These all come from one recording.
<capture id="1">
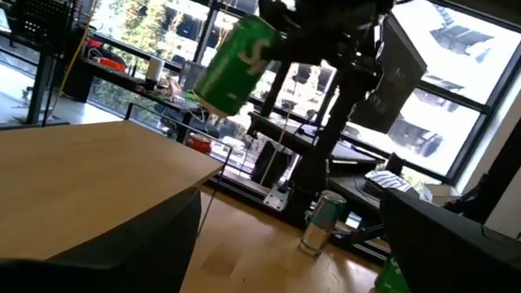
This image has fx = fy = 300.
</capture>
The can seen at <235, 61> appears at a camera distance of 0.35 m.
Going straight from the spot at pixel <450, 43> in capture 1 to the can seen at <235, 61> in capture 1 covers 3.70 m.
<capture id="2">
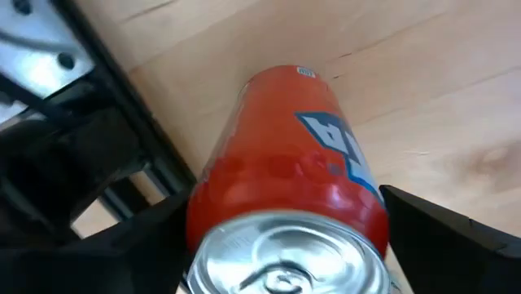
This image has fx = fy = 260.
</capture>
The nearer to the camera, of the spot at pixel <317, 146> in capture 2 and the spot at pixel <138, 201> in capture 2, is the spot at pixel <317, 146> in capture 2.
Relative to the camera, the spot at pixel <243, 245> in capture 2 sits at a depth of 0.07 m.
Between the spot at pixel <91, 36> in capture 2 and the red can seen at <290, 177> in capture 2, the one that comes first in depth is the red can seen at <290, 177> in capture 2.
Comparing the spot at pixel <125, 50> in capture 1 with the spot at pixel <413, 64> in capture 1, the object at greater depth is the spot at pixel <125, 50> in capture 1.
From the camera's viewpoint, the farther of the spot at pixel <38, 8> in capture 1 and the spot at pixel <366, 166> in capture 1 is the spot at pixel <38, 8> in capture 1.
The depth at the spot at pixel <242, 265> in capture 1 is 0.52 m.
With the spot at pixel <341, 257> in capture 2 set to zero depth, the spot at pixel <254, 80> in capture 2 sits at 0.09 m.
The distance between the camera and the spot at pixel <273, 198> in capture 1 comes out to 0.80 m.
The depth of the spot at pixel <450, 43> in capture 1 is 3.22 m.
